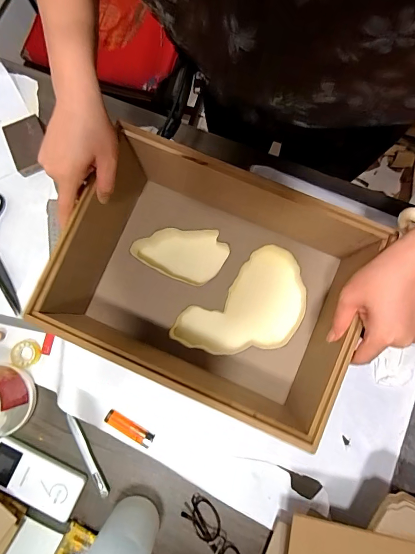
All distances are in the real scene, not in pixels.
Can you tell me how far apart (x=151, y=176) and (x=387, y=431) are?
20.57 inches

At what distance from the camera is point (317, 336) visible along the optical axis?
1.614 feet

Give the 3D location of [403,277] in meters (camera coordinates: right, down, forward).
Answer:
(0.184, 0.000, 0.330)

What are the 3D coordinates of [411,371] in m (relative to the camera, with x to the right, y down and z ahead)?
(0.319, 0.147, 0.550)

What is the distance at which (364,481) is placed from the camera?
53.0cm

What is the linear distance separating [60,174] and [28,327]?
0.34 m

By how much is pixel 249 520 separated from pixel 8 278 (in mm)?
549

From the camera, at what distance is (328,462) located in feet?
1.77

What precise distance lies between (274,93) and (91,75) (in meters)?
0.19

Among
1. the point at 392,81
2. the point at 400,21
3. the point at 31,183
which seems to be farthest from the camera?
the point at 31,183

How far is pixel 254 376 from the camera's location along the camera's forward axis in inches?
19.83

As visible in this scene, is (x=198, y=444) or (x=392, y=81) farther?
(x=198, y=444)

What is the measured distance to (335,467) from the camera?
538 mm

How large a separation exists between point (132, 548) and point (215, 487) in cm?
14.7

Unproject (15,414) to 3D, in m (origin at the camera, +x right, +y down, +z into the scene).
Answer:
(-0.296, 0.213, 0.543)

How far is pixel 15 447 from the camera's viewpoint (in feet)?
1.78

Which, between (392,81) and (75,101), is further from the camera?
(75,101)

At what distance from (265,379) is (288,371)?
0.04 meters

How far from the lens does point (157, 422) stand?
1.852 feet

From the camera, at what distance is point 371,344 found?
0.34m

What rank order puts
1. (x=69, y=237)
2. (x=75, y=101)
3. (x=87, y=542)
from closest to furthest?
(x=75, y=101), (x=69, y=237), (x=87, y=542)

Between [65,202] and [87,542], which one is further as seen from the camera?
[87,542]

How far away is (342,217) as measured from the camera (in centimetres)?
38.3
